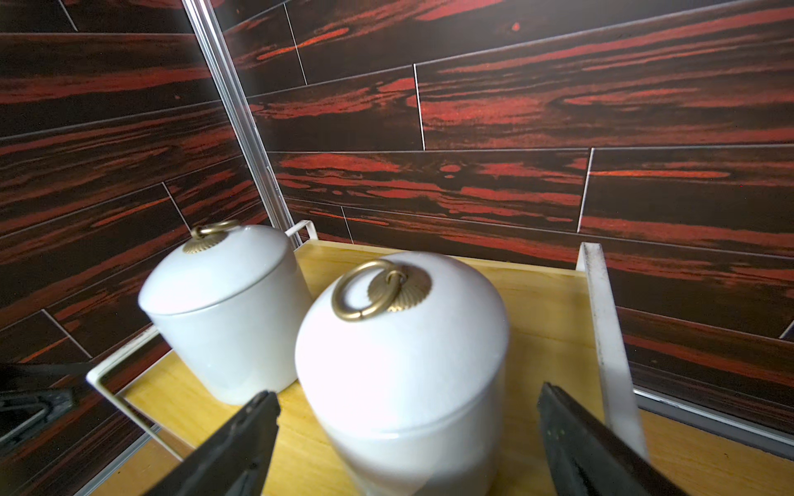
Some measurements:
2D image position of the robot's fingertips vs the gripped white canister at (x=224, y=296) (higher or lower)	lower
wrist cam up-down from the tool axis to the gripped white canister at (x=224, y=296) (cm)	up by 1
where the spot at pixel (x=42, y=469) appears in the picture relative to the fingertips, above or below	below
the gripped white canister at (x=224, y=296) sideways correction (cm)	left by 8
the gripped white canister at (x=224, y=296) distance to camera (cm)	13
